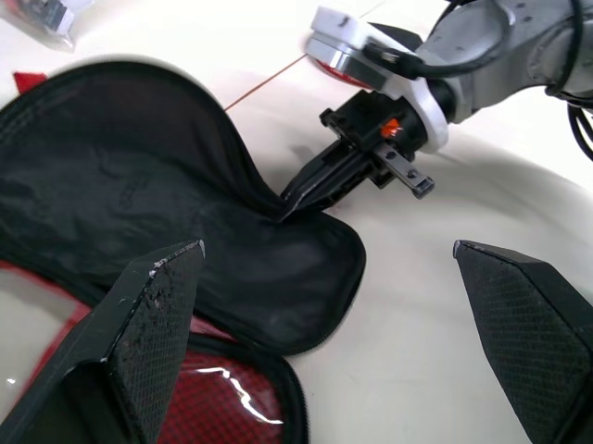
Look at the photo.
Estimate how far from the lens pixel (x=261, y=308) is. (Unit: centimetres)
22.2 centimetres
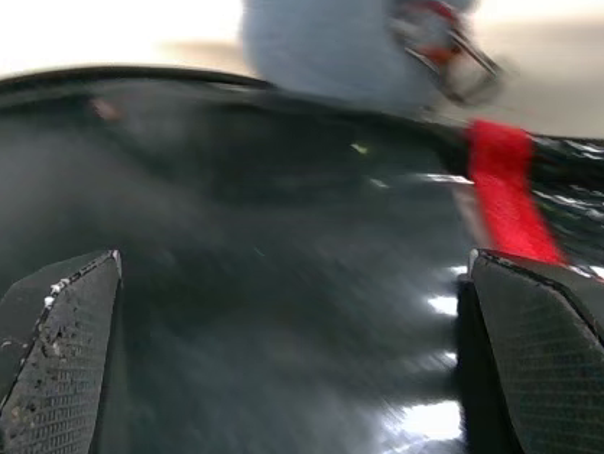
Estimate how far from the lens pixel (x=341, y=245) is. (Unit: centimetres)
11.7 centimetres
